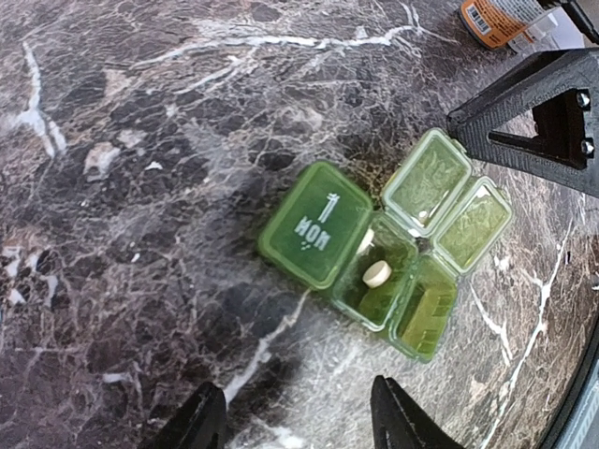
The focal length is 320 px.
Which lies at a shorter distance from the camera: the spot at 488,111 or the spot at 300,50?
the spot at 488,111
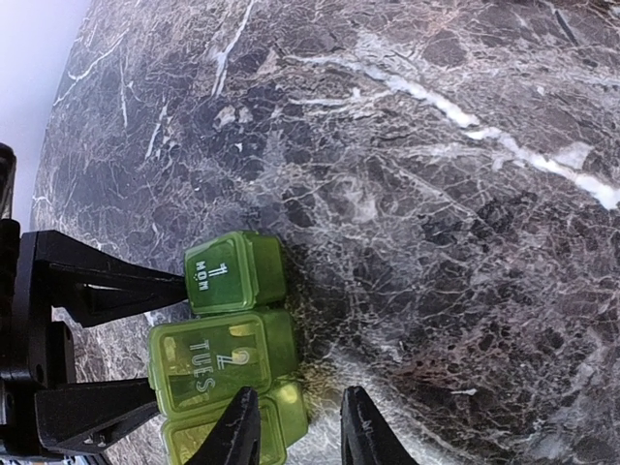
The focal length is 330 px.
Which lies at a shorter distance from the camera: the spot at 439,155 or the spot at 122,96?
the spot at 439,155
